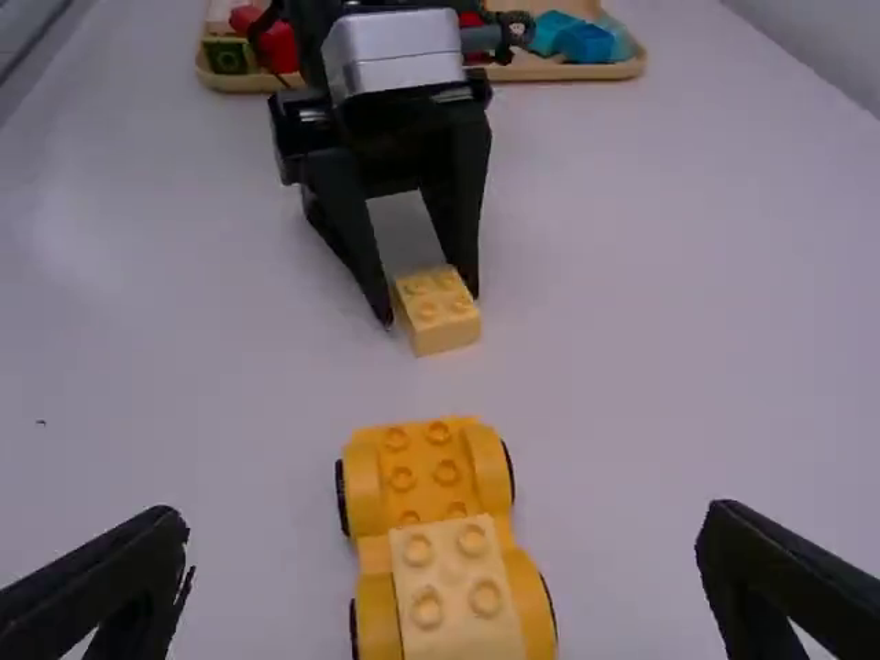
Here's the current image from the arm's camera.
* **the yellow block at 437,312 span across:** 0.035m
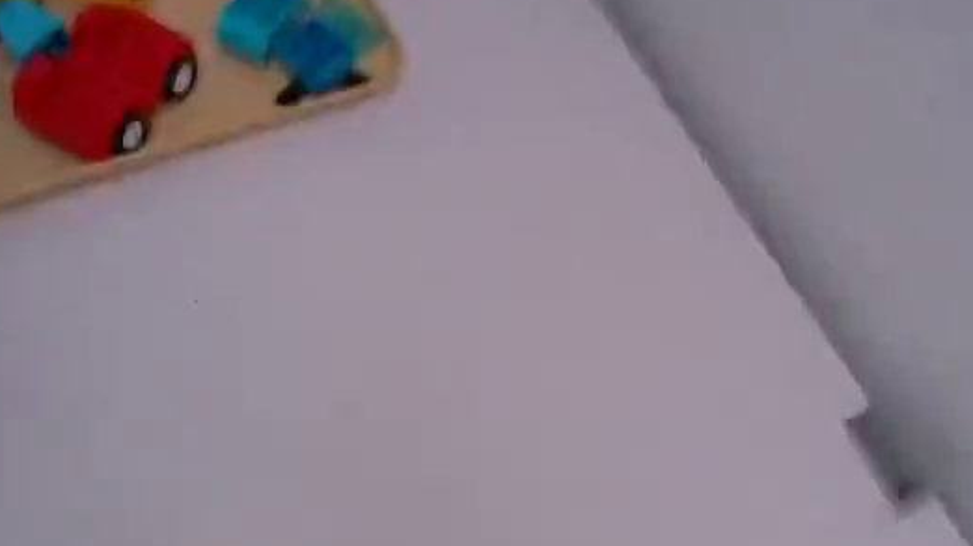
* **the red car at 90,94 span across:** 0.058m
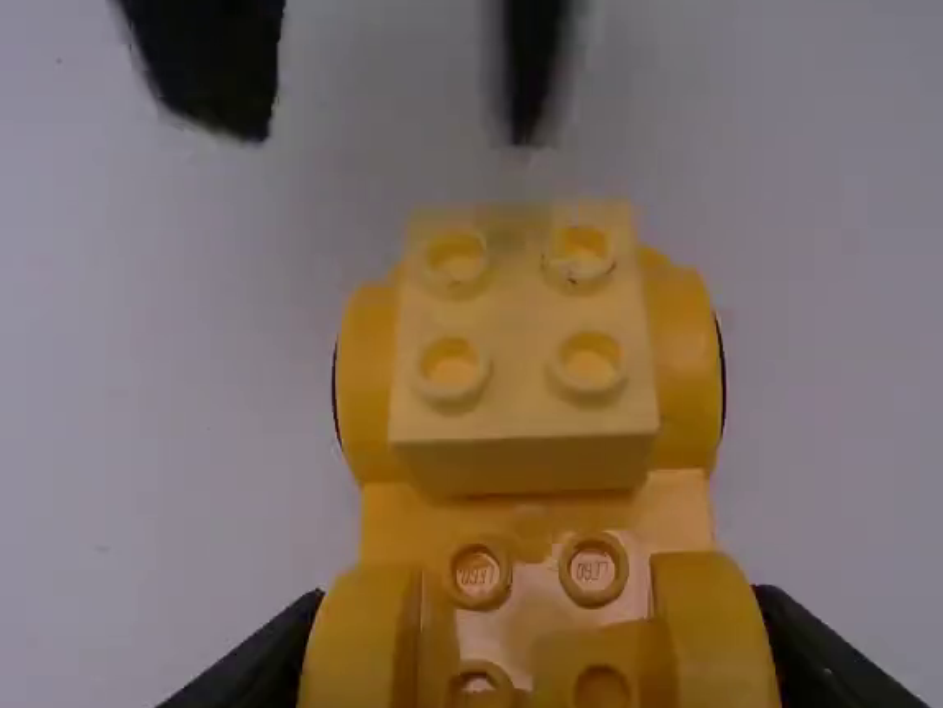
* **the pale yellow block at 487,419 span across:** 0.031m
